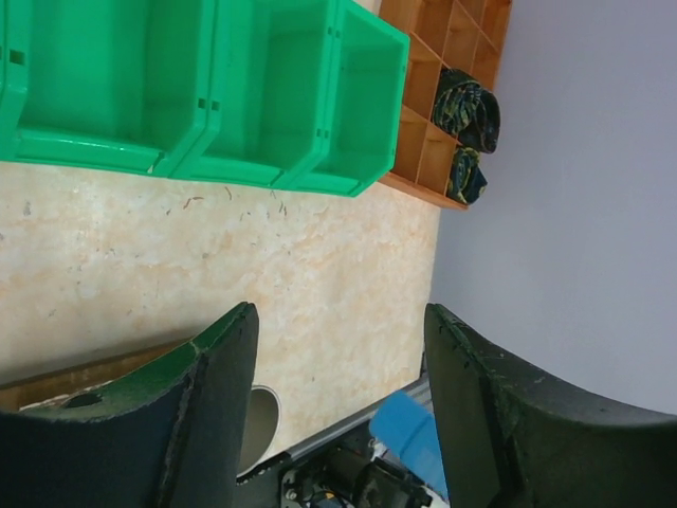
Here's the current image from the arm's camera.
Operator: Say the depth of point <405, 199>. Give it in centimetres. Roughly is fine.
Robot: 69 centimetres.
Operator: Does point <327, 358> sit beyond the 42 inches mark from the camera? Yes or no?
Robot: No.
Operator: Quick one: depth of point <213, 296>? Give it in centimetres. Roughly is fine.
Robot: 46 centimetres.
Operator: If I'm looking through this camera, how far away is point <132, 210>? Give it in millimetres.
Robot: 380 millimetres.
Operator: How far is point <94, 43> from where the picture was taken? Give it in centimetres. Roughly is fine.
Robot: 33 centimetres.
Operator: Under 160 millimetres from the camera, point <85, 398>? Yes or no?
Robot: Yes.
